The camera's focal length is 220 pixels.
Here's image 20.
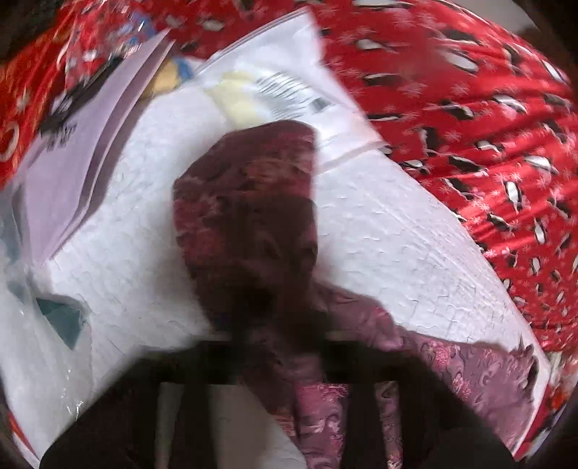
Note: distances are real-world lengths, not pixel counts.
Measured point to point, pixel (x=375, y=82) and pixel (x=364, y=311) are 19 centimeters apart.
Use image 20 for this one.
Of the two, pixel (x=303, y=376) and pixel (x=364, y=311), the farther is pixel (x=364, y=311).
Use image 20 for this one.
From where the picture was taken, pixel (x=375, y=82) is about 14 centimeters away.
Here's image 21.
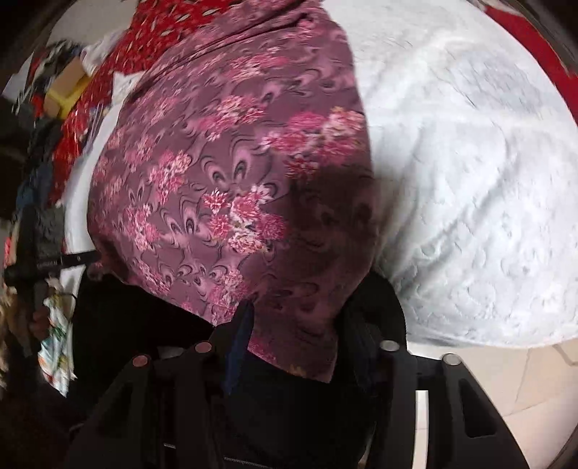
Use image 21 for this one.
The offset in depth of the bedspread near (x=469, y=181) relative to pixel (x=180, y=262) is -9 centimeters.
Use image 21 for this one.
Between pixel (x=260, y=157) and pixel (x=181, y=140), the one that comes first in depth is pixel (x=260, y=157).
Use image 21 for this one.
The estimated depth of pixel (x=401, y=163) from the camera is 12 centimeters.
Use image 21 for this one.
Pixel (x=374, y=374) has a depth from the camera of 7 centimeters.
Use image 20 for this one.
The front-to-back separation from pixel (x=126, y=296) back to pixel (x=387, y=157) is 9 centimeters.
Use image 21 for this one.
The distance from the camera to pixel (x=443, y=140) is 11 centimeters.
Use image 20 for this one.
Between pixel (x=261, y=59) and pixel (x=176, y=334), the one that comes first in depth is pixel (x=176, y=334).
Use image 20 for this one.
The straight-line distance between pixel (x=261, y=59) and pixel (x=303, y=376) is 24 centimeters.
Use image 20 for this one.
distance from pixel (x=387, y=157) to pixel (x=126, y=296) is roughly 27 centimeters
